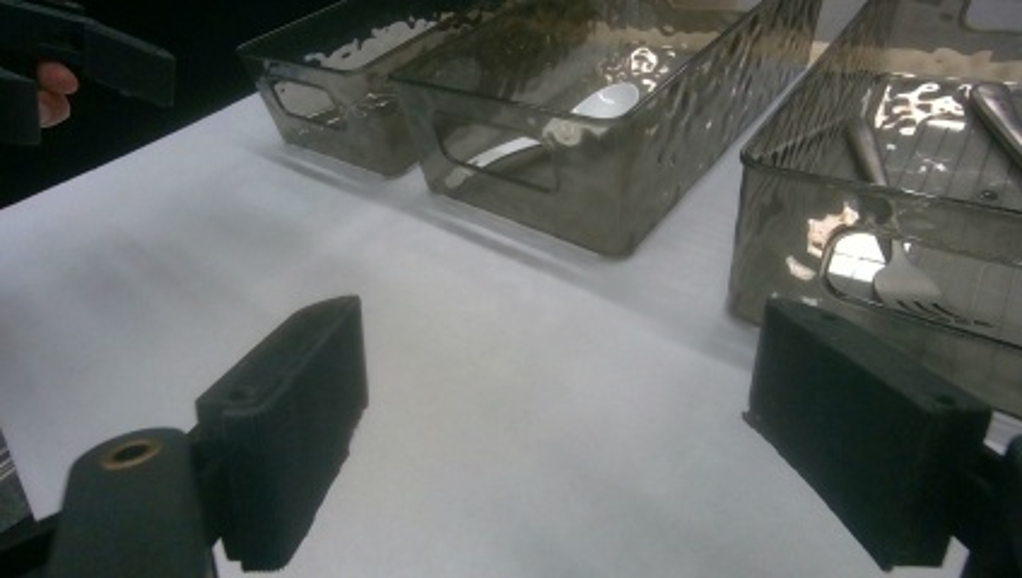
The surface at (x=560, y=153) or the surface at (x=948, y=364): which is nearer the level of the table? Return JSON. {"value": "surface at (x=948, y=364)"}
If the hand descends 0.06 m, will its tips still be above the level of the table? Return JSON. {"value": true}
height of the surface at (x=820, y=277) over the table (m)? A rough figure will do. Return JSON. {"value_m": 0.04}
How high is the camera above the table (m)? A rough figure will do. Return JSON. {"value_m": 0.18}
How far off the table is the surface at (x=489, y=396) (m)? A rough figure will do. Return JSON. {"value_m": 0.00}
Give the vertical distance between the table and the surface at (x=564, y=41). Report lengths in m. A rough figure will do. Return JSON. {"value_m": 0.03}
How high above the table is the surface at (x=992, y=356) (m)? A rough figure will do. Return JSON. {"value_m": 0.03}
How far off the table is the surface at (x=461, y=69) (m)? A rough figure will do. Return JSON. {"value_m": 0.06}
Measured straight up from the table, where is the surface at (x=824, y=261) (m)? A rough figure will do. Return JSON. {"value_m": 0.05}
